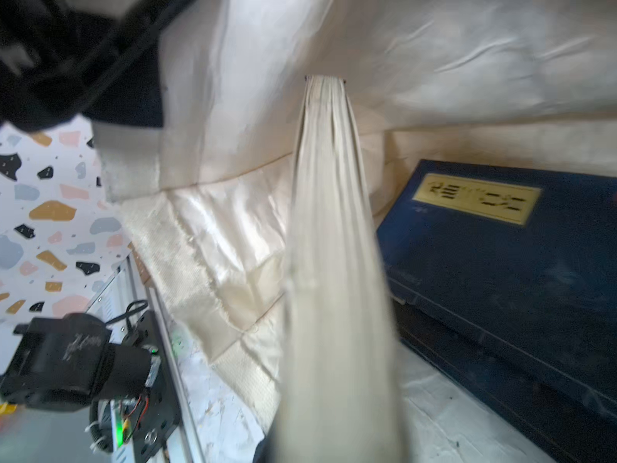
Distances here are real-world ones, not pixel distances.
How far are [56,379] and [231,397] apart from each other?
0.174 metres

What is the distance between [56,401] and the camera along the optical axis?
0.910 feet

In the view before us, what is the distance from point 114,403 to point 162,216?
0.417 m

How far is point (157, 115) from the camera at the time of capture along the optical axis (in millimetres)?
119

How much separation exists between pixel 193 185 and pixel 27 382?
0.297 metres

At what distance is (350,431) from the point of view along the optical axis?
0.062 meters

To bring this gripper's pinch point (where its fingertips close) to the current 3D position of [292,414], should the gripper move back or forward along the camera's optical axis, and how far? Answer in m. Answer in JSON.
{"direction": "back", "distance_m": 0.029}

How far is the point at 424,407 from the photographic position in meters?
0.198

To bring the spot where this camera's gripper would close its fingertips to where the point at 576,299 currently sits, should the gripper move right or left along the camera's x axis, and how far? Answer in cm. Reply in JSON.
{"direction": "right", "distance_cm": 13.8}

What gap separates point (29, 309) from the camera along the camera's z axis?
54.9cm

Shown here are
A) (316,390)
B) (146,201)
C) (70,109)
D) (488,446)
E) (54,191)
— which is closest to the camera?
(316,390)

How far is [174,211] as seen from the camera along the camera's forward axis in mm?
121

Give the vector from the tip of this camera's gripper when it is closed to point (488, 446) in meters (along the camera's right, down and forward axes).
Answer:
(0.116, 0.084, 0.074)

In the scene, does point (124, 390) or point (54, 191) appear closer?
point (124, 390)

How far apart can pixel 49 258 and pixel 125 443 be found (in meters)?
0.391

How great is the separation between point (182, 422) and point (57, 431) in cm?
30.1

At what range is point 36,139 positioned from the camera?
45.4 centimetres

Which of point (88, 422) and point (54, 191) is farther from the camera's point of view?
point (54, 191)

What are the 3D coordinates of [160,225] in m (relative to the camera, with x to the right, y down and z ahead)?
(-0.066, -0.003, 0.119)

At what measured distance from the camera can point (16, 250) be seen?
50.0 centimetres

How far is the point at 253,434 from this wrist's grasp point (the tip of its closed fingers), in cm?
23.4

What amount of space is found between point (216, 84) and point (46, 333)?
342 mm

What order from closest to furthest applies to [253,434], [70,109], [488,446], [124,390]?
1. [70,109]
2. [488,446]
3. [253,434]
4. [124,390]

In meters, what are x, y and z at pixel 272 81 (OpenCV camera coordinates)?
(-0.013, -0.053, 0.098)

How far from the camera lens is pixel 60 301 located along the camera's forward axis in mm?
574

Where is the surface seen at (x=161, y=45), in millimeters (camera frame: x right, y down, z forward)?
(-54, -64, 97)

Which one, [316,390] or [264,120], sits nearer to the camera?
[316,390]
